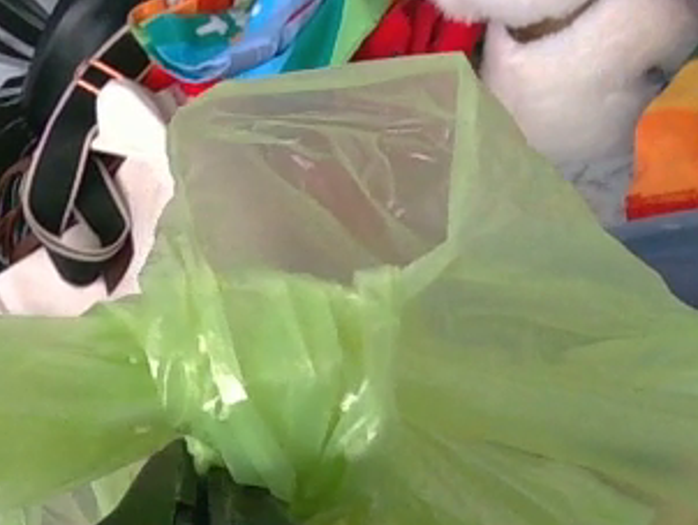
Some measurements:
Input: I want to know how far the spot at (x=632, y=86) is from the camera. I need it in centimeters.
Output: About 65.7 cm.
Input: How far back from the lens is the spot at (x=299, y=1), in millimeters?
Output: About 702 mm.
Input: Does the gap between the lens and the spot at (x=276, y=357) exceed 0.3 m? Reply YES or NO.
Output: NO.
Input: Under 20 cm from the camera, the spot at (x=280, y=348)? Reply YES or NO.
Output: YES.
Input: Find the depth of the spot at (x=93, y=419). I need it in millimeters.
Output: About 134 mm.
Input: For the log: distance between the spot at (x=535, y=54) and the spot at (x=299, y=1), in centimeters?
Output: About 18.2 cm.
